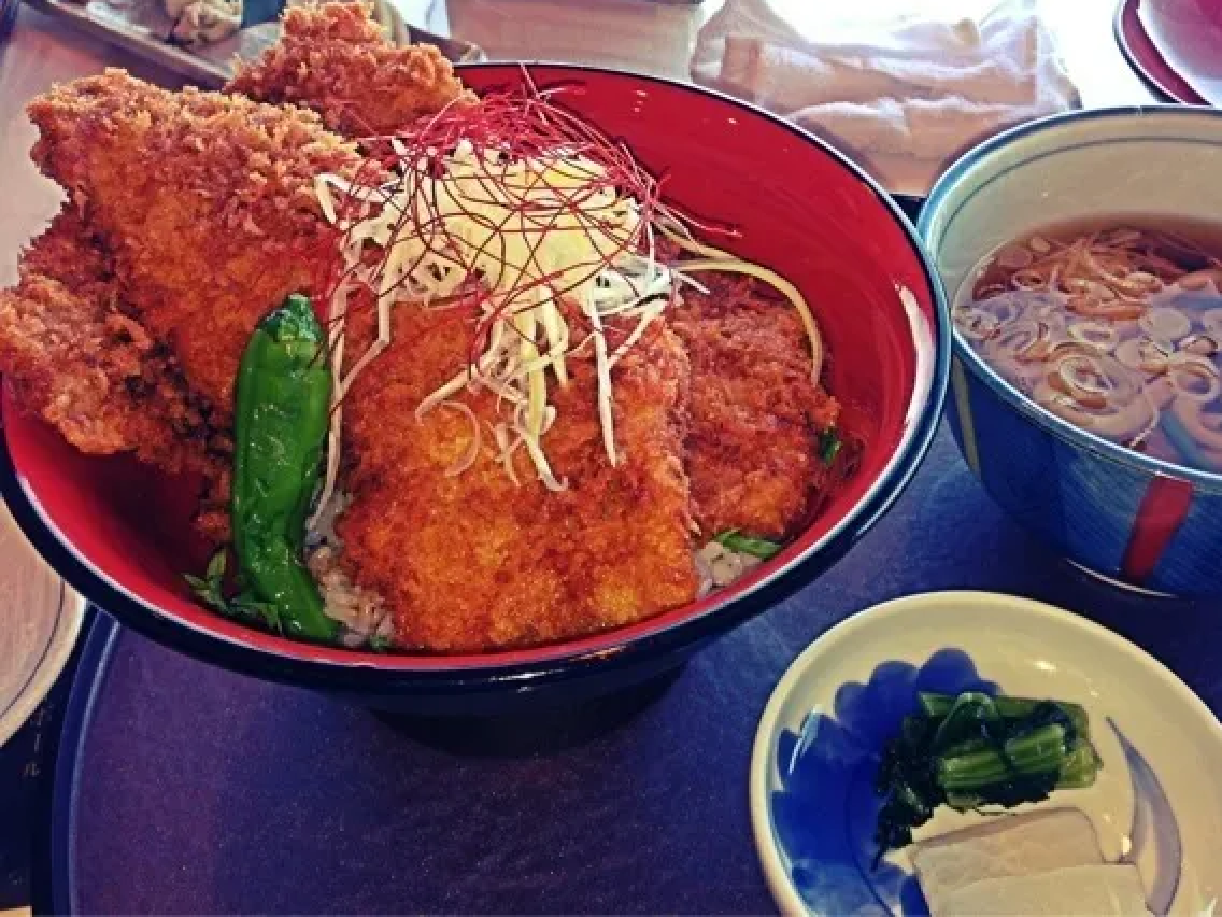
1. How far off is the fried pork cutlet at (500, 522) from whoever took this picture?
around 296 millimeters
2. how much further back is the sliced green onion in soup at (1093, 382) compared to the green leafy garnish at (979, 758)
around 50 millimeters
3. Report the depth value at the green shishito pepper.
around 295 millimeters
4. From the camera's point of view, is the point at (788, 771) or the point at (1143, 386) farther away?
the point at (1143, 386)
